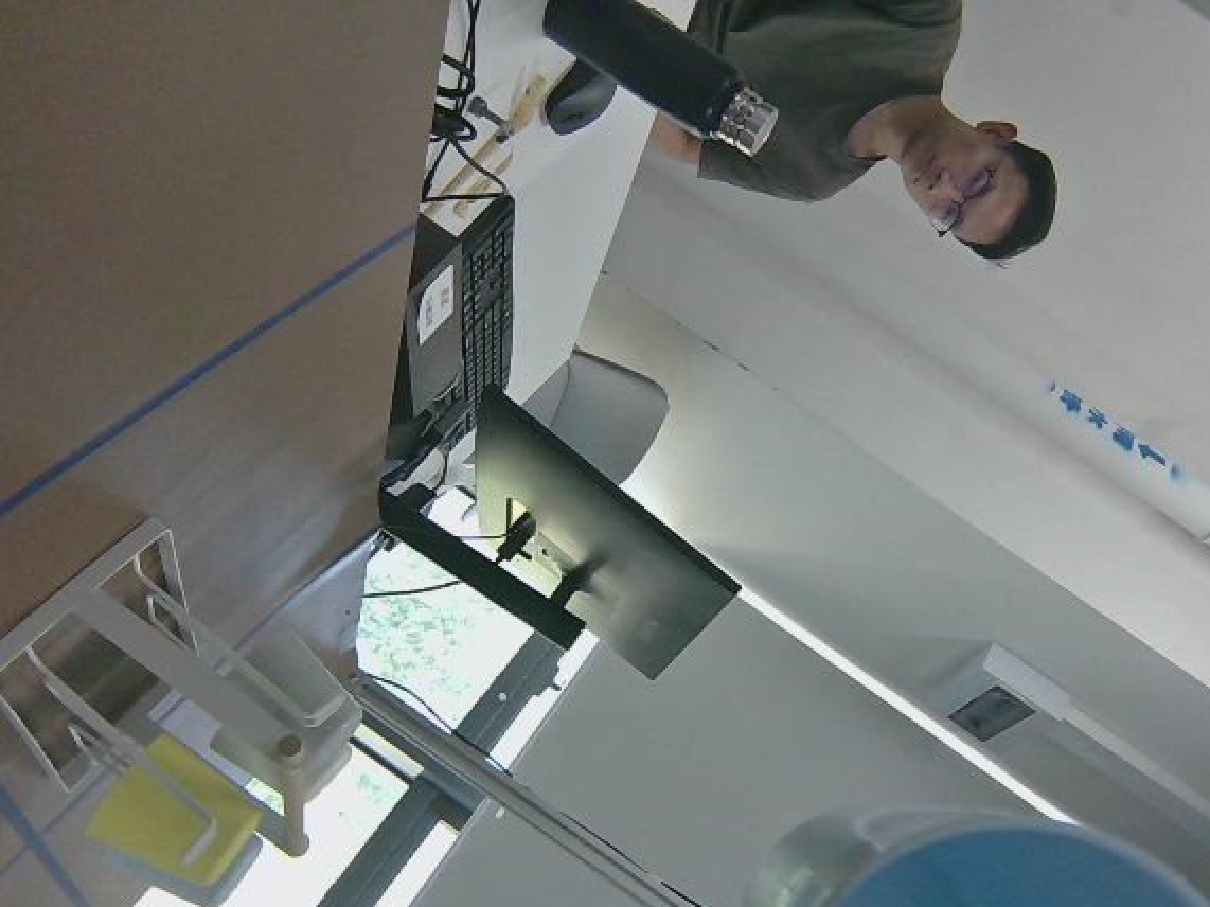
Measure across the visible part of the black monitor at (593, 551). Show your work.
Real span ≈ 31.7 cm
Opposite edges: (474, 454), (696, 634)
Span in pixels = √((696 - 474)² + (634 - 454)²) = 286 px
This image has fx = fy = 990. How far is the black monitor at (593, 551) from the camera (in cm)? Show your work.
Distance = focal length · real span / span in pixels = 990 · 31.7 / 286 = 109.7 cm
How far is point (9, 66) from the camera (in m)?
0.347
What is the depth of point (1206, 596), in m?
2.404
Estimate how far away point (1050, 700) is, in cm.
250.0
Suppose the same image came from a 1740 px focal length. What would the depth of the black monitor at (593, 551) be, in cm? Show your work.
Distance = focal length · real span / span in pixels = 1740 · 31.7 / 286 = 192.9 cm
